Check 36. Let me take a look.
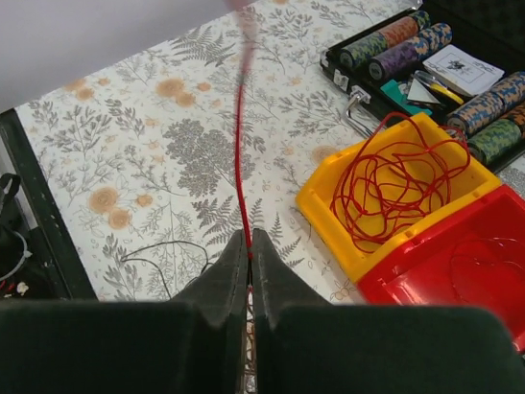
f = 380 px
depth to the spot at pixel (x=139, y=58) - 64.9 centimeters
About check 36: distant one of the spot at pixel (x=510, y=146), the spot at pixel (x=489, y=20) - the spot at pixel (x=489, y=20)
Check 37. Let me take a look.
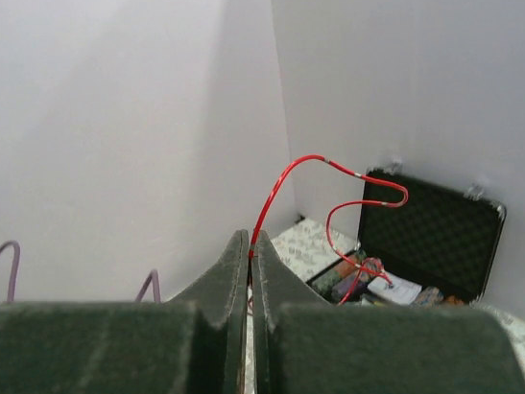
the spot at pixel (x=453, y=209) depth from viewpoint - 75.8 centimeters
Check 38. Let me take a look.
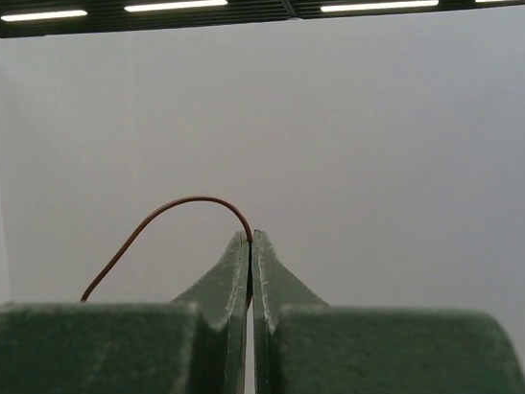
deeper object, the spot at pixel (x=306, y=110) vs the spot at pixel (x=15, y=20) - the spot at pixel (x=15, y=20)
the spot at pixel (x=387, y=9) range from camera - 367.9 centimeters
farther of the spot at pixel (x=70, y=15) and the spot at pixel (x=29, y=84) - the spot at pixel (x=70, y=15)
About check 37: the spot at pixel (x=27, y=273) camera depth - 75.6 centimeters
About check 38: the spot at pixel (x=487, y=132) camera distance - 66.9 centimeters
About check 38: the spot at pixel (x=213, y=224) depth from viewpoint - 83.6 centimeters
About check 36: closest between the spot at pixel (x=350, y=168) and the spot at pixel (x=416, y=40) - the spot at pixel (x=350, y=168)
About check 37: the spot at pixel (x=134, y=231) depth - 88.2 centimeters
